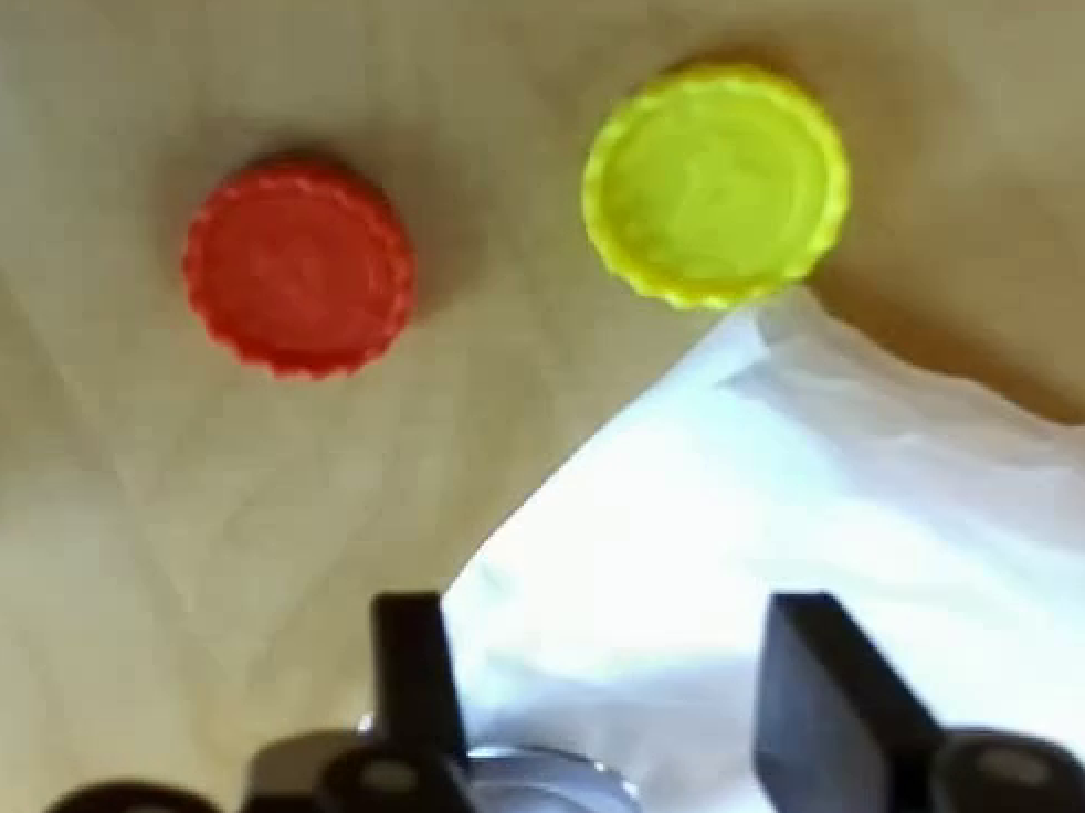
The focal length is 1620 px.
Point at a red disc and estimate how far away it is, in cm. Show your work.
Location: (301, 270)
Edge pixels: (182, 268), (416, 268)
Size in the image = 416 - 182 = 234 px
Physical size ≈ 3.2 cm
Distance = focal length · physical size / size in the image = 1620 · 3.2 / 234 = 22.2 cm
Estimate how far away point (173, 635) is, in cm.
28.0
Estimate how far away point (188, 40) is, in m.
0.209
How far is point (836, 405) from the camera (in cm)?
20.5
